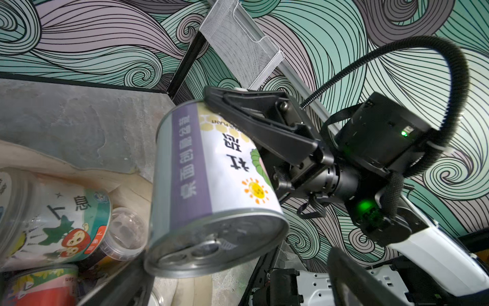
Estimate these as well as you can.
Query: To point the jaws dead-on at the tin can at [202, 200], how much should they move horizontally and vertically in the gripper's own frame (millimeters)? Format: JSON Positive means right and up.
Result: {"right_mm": -16, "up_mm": 41}
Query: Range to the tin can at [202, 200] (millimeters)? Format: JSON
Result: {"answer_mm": 70}
